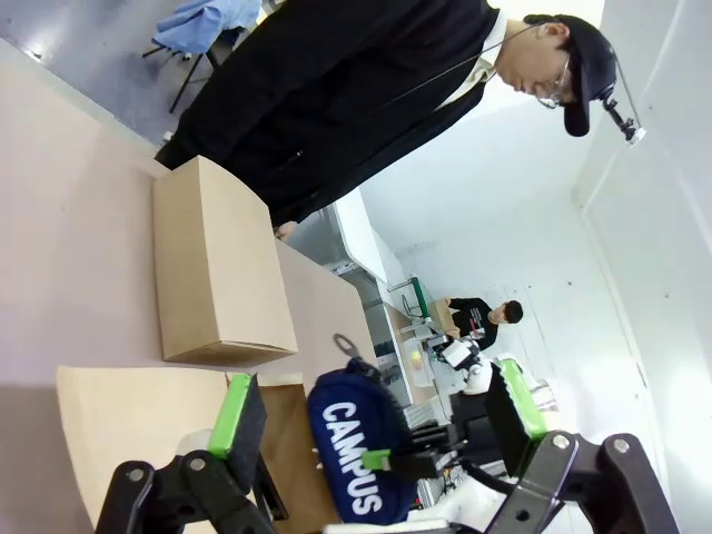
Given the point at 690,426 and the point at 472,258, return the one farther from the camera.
The point at 472,258 sits farther back.
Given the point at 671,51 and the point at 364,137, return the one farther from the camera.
The point at 671,51 sits farther back.
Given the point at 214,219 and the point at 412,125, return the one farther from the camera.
The point at 412,125 sits farther back.
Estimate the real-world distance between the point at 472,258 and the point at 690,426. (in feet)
About 8.3 ft, straight-line.
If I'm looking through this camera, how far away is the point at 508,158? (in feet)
About 10.1 ft from the camera.
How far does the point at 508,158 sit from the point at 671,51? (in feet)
5.4 ft or so.
